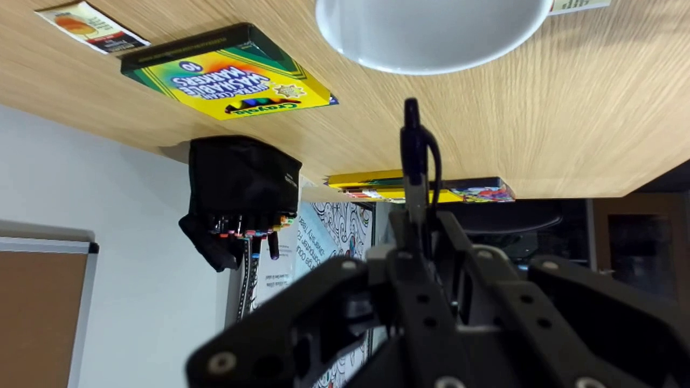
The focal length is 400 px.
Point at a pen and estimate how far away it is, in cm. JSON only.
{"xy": [414, 157], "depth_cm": 14.4}
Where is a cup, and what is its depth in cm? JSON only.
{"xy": [431, 37], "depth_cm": 19.9}
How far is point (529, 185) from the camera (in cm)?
91.8
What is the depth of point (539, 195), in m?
1.04
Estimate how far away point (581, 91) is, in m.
0.42
